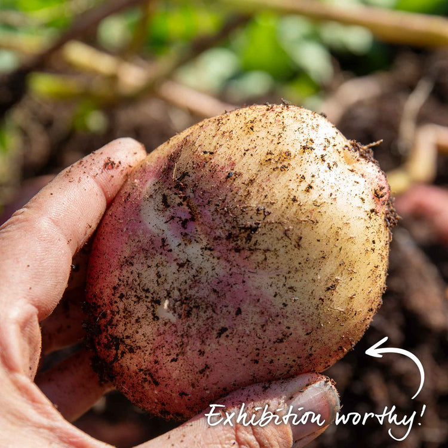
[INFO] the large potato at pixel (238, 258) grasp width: 10.5 cm.
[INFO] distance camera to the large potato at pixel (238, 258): 23.1 cm.
